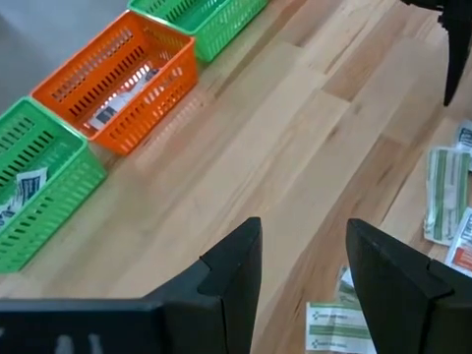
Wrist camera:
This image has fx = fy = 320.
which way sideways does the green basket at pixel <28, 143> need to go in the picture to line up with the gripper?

Right.

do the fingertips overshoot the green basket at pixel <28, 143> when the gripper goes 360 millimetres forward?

Yes.

